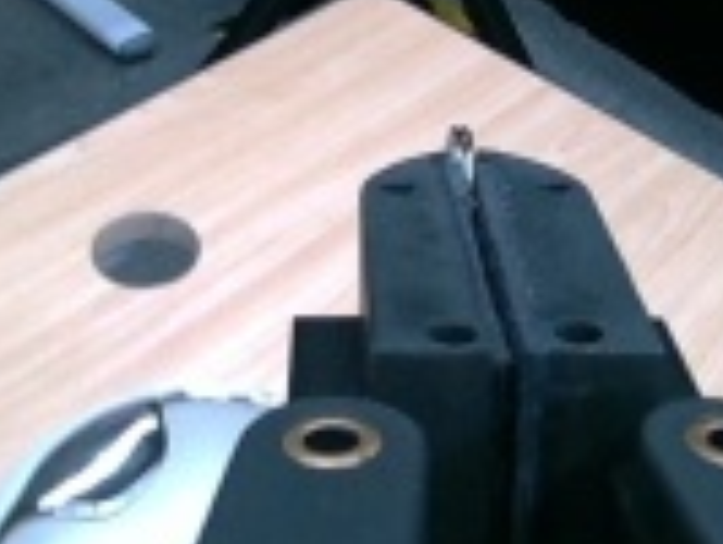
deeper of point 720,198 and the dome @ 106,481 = Point 720,198.
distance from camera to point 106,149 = 59.1 centimeters.
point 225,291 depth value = 53.3 centimeters.
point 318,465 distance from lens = 7.1 centimeters.
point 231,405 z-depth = 35.8 centimeters.
